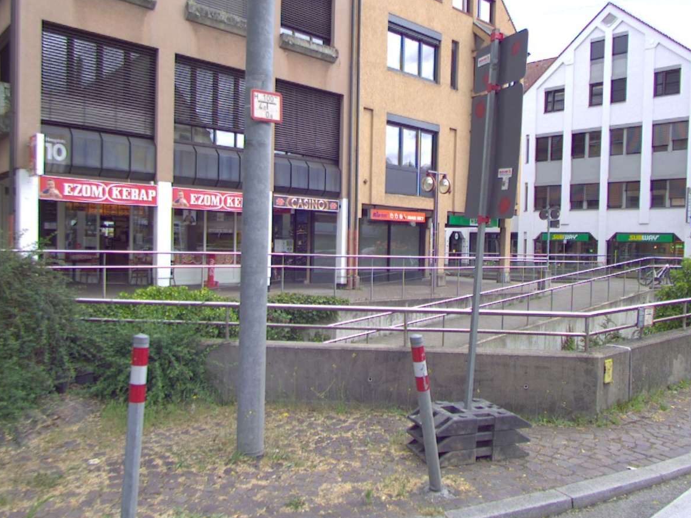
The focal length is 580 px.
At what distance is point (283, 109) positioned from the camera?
4.14 meters

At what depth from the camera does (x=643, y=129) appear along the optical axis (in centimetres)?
3658

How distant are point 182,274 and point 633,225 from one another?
97.8 ft

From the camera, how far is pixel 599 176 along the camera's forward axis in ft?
126

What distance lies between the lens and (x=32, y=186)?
524 inches

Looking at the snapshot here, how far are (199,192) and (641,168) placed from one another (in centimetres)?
3075

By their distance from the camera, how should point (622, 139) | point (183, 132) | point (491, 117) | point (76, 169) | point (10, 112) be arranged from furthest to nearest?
point (622, 139) → point (183, 132) → point (76, 169) → point (10, 112) → point (491, 117)

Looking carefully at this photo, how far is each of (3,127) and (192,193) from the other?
471cm

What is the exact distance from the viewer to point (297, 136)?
18.6m

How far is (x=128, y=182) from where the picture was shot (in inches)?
582

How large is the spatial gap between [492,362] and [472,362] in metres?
1.93

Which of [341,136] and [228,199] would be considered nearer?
[228,199]

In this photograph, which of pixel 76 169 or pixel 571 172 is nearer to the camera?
pixel 76 169

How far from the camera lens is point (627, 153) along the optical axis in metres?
37.3

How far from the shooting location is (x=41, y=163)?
13.5m

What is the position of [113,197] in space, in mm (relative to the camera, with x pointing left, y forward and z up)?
(5856, 14533, 1491)

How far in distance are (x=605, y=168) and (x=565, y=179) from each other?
2634 mm

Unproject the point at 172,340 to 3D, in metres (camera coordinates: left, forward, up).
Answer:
(1.59, 5.31, -0.72)

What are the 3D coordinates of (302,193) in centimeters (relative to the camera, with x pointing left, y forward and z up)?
(145, 1949, 212)

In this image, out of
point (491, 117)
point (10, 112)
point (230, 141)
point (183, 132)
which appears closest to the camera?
point (491, 117)

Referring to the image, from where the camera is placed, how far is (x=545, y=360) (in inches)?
547

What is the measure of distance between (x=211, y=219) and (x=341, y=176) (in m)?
6.63
